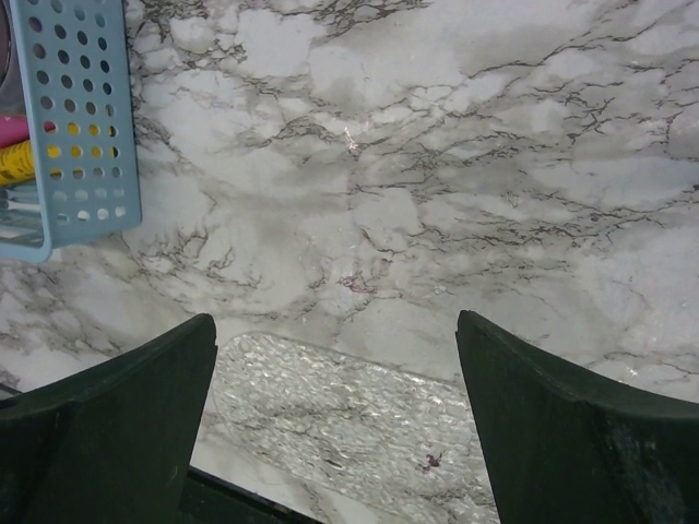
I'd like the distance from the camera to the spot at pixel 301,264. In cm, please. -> 30.1 centimeters
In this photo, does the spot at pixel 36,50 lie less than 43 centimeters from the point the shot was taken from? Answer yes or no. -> yes
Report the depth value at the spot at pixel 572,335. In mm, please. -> 241 millimeters
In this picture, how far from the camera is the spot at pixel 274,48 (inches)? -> 10.8 inches
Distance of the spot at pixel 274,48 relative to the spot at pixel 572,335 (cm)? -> 25.3 centimeters
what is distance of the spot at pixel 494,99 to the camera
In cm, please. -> 23.0 centimeters
